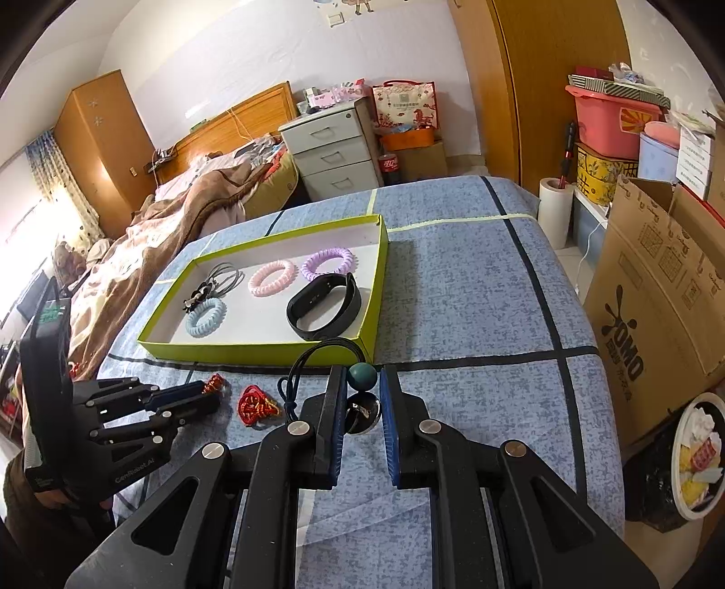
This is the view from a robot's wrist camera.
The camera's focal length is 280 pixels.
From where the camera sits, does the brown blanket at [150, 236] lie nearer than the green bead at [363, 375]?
nope
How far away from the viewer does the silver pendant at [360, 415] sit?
11.4 cm
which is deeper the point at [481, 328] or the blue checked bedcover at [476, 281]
the blue checked bedcover at [476, 281]
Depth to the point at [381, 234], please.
24.1 cm
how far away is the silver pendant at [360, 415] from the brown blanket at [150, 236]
133.8 cm
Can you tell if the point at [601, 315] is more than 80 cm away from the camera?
nope
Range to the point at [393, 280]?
23.9 cm
